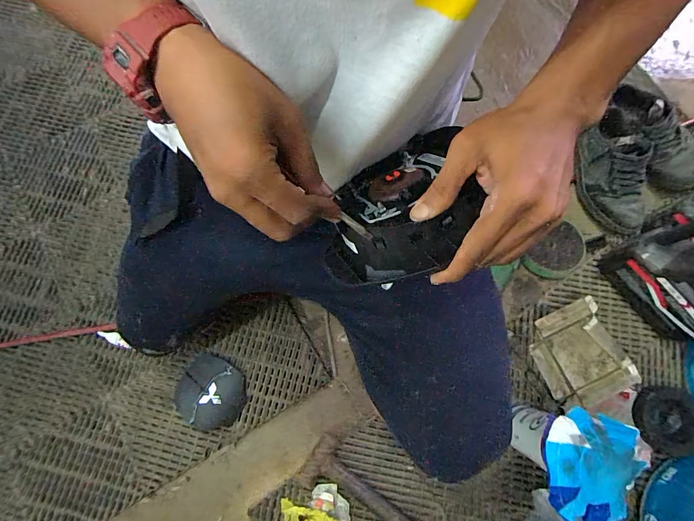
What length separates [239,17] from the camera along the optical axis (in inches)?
8.15

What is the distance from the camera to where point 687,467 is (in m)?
0.601

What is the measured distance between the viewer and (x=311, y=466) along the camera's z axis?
2.051 ft

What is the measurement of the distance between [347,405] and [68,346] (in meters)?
0.586

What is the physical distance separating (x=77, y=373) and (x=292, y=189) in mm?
740

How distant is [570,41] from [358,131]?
0.176 meters

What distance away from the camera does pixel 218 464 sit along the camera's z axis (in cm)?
66.5

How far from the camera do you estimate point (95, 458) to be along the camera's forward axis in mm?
661

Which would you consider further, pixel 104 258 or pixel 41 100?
pixel 41 100

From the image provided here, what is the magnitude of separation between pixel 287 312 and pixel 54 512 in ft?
1.841

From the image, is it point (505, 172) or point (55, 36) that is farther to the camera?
point (55, 36)

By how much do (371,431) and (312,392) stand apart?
13.6cm

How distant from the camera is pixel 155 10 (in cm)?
22.5

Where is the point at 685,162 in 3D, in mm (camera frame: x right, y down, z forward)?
(727, -211, 738)

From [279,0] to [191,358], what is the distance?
2.171 feet

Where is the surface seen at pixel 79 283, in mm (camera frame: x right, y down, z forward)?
(-567, 50, 732)

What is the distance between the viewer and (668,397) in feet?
2.201

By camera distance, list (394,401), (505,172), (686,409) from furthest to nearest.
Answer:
(686,409) → (394,401) → (505,172)

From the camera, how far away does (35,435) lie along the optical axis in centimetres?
66.9

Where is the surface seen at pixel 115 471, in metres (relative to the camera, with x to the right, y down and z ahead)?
(-0.439, 0.399, 0.653)

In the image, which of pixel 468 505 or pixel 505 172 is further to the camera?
pixel 468 505

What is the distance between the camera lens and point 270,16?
0.216m

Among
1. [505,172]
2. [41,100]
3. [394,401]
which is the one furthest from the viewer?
[41,100]
